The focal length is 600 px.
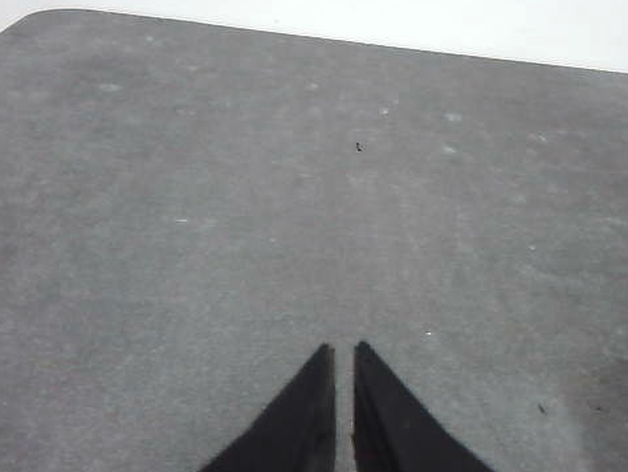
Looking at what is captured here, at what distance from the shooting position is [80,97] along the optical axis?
498mm

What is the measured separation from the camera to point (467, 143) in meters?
0.503

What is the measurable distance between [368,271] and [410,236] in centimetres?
4.9

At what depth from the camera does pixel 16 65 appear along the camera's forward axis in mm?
538

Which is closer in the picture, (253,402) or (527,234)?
(253,402)

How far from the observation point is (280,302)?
31.5cm

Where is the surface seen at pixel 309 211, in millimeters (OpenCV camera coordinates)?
(-3, -16, 391)

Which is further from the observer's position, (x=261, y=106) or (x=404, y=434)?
(x=261, y=106)

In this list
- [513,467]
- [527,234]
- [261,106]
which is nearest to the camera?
[513,467]

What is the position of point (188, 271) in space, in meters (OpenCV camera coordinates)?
(-0.067, 0.019, 0.330)

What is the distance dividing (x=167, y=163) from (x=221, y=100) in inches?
4.84

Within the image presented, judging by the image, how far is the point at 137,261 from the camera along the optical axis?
1.090 feet

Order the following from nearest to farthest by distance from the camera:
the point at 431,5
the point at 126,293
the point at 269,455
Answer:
the point at 269,455 → the point at 126,293 → the point at 431,5

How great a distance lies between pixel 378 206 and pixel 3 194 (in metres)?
0.232

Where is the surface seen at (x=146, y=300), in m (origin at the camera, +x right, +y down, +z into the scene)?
(-0.084, 0.032, 0.308)

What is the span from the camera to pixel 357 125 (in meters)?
0.511

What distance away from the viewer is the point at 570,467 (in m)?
0.249

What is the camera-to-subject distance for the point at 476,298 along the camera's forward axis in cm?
33.3

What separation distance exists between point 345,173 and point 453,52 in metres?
0.355

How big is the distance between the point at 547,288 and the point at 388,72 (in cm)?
35.4

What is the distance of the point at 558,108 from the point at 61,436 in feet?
1.758

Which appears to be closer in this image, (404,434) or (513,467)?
(404,434)

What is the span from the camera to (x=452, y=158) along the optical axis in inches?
18.74
